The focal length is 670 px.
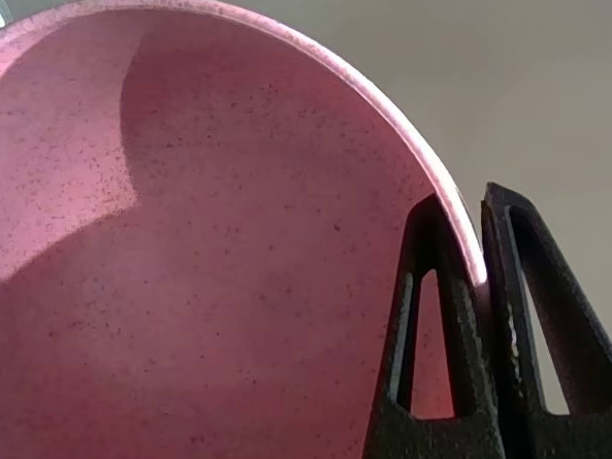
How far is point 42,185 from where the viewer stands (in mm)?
179

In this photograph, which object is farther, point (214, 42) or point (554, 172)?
point (554, 172)

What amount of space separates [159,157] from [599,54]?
13.3 cm

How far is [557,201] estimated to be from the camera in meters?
0.224

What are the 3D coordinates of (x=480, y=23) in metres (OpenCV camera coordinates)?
(0.055, -0.066, 0.209)

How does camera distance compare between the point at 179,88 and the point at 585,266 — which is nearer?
the point at 179,88

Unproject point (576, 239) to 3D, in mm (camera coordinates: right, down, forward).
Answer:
(96, 3, 227)

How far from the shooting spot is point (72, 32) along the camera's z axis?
151mm

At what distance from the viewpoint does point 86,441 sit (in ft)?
0.598

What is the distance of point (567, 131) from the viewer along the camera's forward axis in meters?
0.212

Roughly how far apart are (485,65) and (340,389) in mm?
116

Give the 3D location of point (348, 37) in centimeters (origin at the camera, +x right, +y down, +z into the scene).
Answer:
(1.5, -6.6, 23.1)

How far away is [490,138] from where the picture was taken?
0.736 feet

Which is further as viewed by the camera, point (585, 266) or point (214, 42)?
point (585, 266)

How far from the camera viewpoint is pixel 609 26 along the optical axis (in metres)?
0.192

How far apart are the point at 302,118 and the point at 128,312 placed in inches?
2.99

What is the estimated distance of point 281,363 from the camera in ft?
0.581

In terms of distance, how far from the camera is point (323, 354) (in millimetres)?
171

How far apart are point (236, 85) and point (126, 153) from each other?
0.037 meters

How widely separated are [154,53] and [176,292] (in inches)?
2.53

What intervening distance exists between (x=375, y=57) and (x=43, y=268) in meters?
0.122
